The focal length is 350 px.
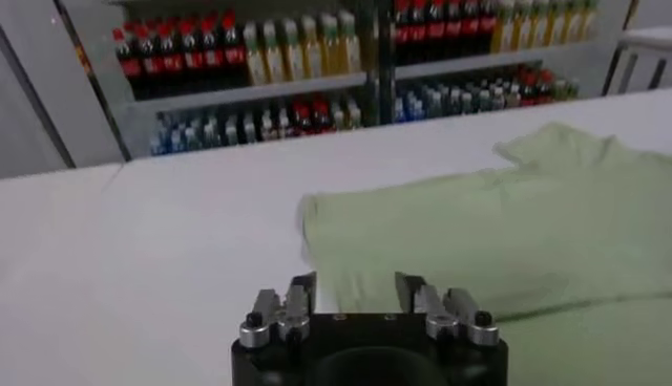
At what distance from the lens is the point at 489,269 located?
0.376 m

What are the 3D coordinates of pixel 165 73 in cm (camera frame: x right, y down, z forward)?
(-60.8, -44.4, 122.5)

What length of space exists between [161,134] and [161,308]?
1218 millimetres

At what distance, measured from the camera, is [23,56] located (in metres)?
1.630

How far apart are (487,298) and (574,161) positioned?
0.339 m

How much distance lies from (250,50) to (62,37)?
106.9 cm

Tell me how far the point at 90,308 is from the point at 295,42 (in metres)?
1.122

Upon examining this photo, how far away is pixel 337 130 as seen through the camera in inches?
56.11

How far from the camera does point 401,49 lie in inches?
52.18

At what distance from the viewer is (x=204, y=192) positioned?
55.0 cm

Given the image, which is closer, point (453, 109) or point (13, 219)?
point (13, 219)

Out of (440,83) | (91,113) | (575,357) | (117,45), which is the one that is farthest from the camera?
(91,113)

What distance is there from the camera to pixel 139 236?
469mm

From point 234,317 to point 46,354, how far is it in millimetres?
179

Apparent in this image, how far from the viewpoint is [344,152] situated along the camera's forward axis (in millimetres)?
621

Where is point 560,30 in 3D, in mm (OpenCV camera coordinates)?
(899, -673, 1378)

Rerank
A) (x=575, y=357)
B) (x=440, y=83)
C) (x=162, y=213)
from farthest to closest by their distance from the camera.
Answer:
(x=440, y=83) > (x=162, y=213) > (x=575, y=357)

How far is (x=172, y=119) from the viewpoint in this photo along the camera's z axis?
1503 millimetres

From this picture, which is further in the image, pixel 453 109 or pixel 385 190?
pixel 453 109

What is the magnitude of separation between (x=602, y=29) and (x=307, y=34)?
1211 millimetres

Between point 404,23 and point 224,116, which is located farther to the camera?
point 224,116

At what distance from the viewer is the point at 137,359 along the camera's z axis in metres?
0.318

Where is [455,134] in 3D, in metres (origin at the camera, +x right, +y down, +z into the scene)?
(0.223, -0.119, 0.648)
